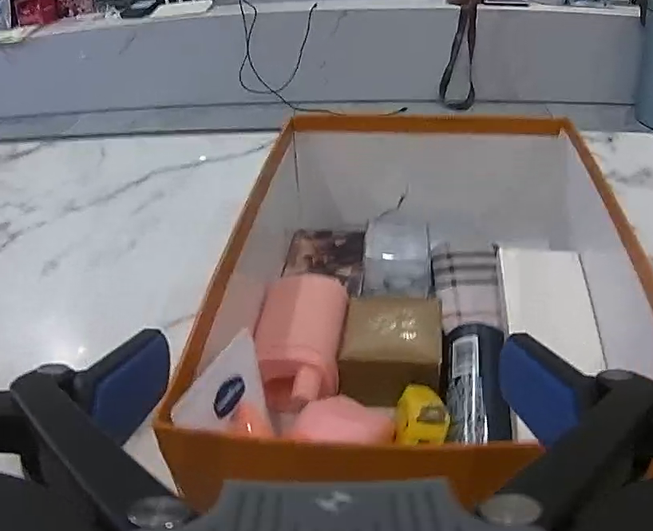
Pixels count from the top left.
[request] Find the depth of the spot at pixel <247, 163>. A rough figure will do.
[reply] 58 centimetres
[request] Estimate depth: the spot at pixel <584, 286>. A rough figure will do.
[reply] 38 centimetres
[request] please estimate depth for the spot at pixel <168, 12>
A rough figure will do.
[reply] 175 centimetres
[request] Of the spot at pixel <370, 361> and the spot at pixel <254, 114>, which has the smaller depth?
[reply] the spot at pixel <370, 361>
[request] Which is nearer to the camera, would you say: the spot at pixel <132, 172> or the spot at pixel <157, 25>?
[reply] the spot at pixel <132, 172>
